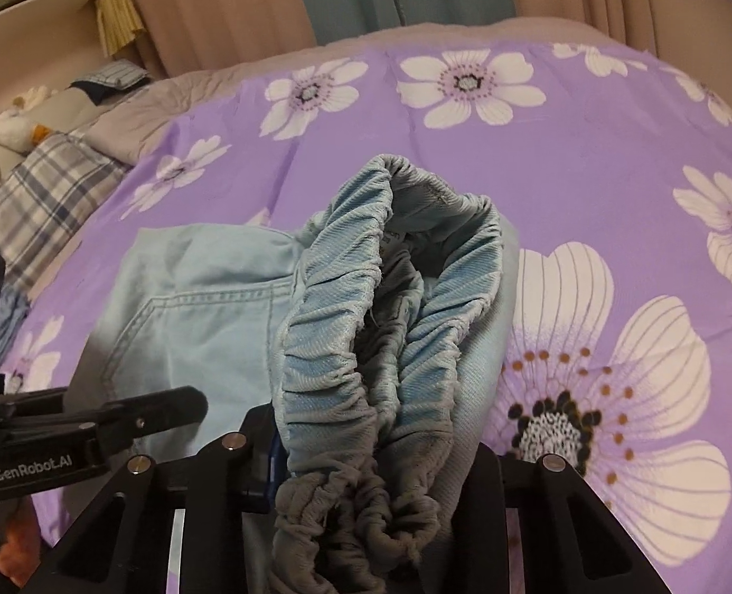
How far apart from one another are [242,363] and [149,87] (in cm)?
120.6

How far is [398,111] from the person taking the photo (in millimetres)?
385

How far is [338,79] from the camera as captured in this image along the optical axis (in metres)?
0.484

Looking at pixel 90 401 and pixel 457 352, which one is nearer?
pixel 457 352

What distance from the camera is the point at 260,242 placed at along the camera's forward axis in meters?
0.168

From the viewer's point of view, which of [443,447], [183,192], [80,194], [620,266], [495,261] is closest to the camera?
[443,447]

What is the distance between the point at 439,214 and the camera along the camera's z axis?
105 mm

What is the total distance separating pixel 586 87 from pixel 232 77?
1.093m

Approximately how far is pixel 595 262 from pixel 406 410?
15.3cm

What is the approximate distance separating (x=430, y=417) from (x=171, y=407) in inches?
4.06

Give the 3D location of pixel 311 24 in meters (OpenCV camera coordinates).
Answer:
(-0.189, -1.036, 0.917)

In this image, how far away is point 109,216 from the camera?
50.5cm

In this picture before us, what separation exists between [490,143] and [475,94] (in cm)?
14.6

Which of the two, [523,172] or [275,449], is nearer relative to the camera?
[275,449]

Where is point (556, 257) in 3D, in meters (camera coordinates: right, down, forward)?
(0.113, -0.023, 0.169)

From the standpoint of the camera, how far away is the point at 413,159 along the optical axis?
30.4 cm

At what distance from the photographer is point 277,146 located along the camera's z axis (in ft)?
1.450

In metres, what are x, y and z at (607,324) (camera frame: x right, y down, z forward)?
(0.121, 0.014, 0.131)

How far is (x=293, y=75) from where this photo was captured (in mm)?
525

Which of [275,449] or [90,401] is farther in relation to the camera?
[90,401]

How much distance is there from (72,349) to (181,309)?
220 millimetres

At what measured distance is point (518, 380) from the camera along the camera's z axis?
12.9cm

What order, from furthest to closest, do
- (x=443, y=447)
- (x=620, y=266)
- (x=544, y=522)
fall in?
(x=620, y=266) → (x=443, y=447) → (x=544, y=522)
